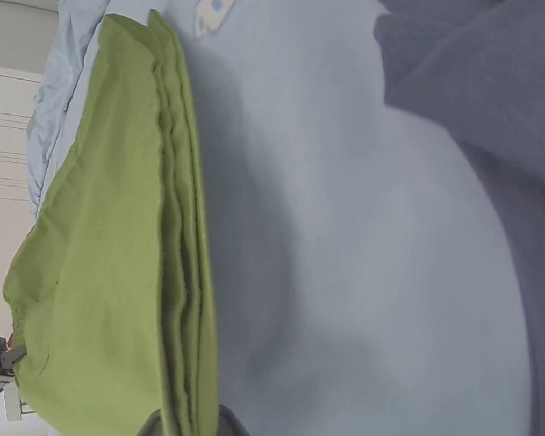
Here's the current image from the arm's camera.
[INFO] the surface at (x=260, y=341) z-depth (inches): 3.2
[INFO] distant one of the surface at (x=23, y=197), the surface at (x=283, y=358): surface at (x=23, y=197)
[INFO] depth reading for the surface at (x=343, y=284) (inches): 2.7
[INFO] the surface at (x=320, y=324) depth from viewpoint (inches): 2.8
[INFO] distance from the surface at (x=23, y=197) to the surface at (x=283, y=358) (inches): 105.0
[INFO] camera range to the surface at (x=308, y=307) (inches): 2.9
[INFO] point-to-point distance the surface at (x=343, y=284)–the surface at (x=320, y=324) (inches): 0.5
